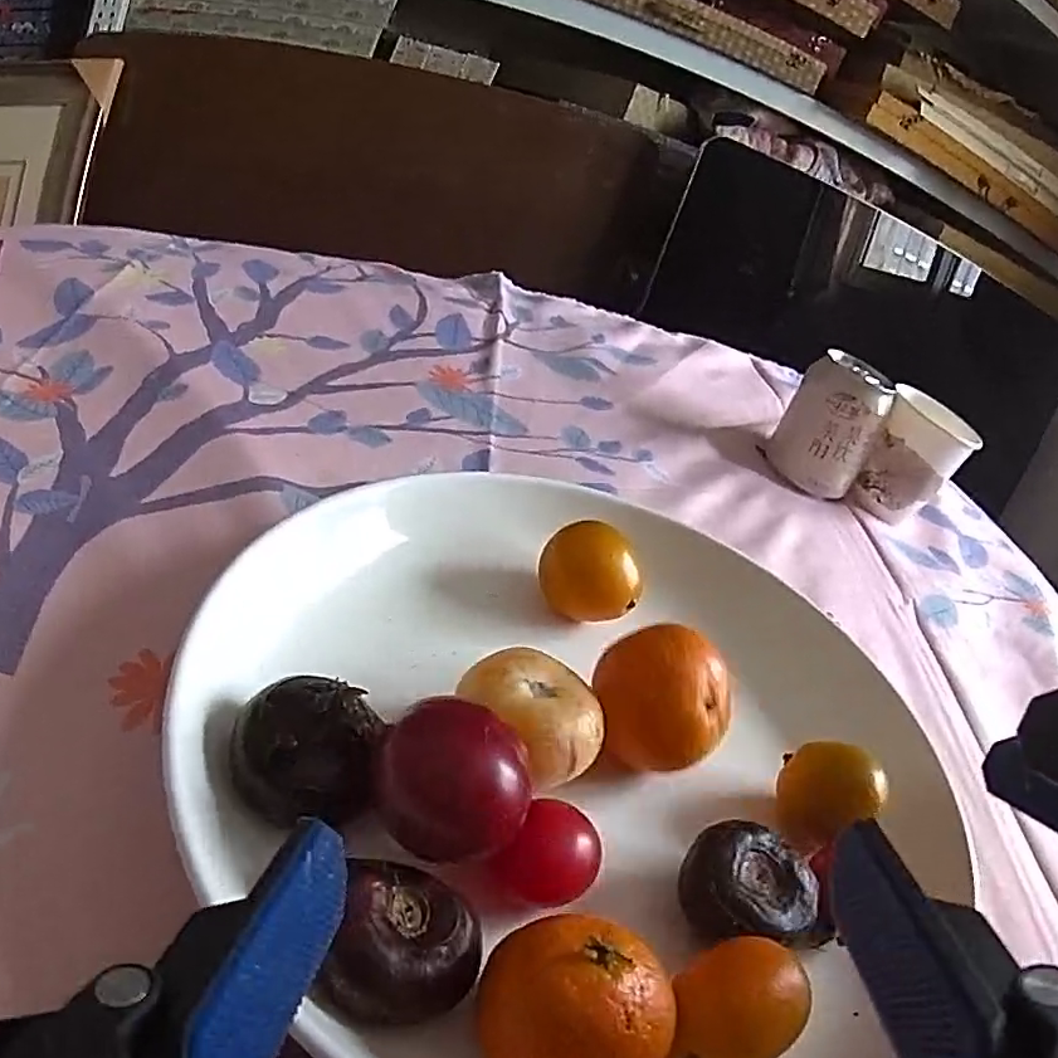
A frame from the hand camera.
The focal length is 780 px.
After a left-right flip of the image, is the dark chestnut-like fruit seen at (405,955) to the right or left of the white paper cup seen at (922,443)? right
If the picture were mirrored horizontally, on which side of the white paper cup seen at (922,443) would the large dark red round plum seen at (454,790) show up, left or right? right
